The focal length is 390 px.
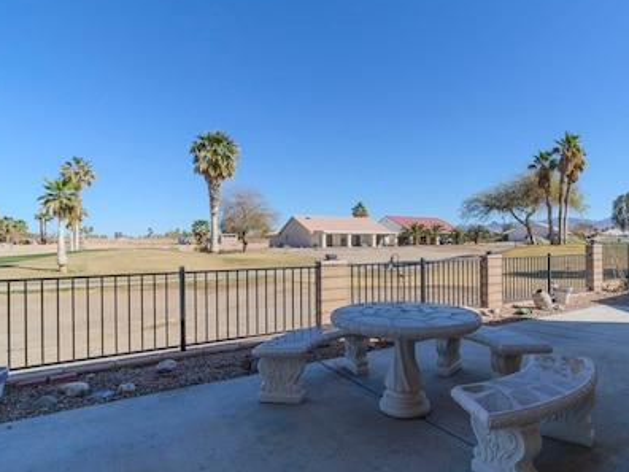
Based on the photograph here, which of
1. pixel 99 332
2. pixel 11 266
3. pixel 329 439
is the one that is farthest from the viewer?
pixel 11 266

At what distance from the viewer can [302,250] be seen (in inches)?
1488

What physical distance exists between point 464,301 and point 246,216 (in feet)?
106

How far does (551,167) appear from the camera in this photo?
972 inches

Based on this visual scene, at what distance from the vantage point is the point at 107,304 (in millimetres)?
12756

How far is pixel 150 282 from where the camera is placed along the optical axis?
1825 cm

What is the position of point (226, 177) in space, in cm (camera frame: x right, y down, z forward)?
(-588, -416, 2859)

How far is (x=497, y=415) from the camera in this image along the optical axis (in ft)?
5.60

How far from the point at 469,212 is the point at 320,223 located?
54.9ft

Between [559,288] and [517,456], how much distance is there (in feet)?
23.8

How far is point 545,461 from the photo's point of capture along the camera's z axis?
2.15 metres

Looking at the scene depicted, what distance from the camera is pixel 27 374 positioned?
4.21 m

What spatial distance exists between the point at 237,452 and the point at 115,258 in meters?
24.9

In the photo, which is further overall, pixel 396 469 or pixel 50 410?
pixel 50 410

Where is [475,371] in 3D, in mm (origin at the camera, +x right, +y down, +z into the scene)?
(1721, 1415, 3814)

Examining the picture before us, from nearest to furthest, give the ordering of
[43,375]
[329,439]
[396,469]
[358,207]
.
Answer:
[396,469] → [329,439] → [43,375] → [358,207]

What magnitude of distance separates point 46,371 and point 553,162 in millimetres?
28467

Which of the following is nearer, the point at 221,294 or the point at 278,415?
the point at 278,415

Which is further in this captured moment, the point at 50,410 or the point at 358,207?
the point at 358,207

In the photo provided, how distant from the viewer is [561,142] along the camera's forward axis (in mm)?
22728

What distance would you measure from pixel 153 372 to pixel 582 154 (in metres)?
26.7

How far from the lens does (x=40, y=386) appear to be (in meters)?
4.04

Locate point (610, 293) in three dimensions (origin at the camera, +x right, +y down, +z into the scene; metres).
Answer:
(7.33, 1.41, 8.53)
